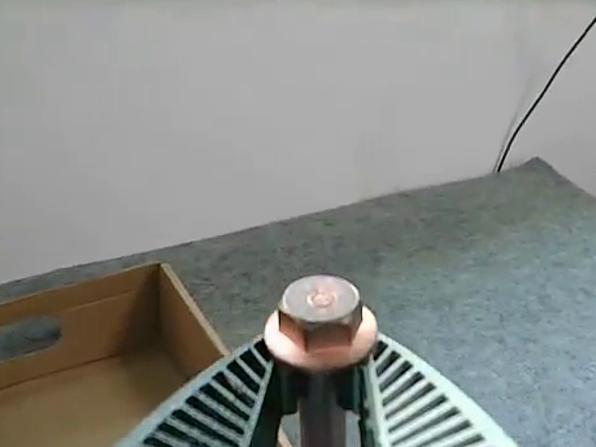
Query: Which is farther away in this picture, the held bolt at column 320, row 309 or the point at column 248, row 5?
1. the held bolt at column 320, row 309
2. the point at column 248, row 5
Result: 2
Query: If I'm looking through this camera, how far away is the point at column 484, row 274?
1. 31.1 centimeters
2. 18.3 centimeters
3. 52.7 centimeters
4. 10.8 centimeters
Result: 3
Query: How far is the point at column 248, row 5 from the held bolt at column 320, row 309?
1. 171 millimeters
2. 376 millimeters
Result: 2
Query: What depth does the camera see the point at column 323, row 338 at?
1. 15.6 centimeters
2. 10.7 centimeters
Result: 2
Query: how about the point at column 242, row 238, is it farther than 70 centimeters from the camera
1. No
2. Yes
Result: 1
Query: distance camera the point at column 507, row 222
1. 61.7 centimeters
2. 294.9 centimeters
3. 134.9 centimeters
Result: 1
